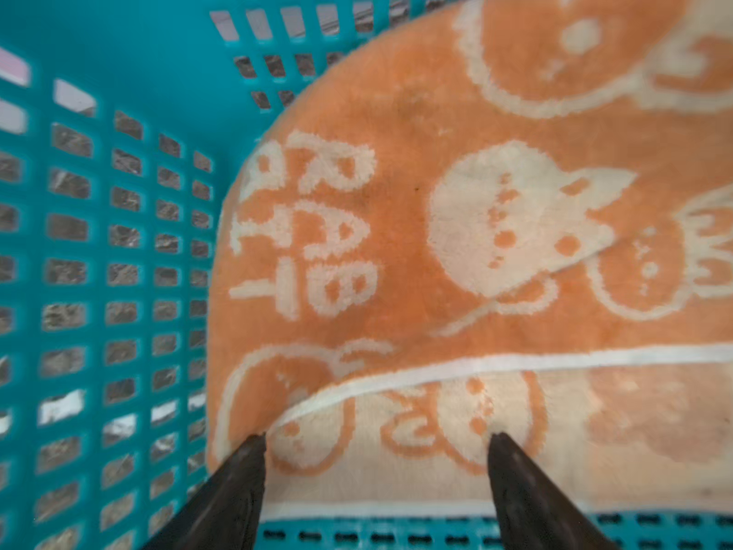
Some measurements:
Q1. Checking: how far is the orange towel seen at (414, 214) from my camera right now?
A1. 9.8 cm

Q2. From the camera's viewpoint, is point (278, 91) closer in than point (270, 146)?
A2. No

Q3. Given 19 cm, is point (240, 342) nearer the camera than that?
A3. Yes

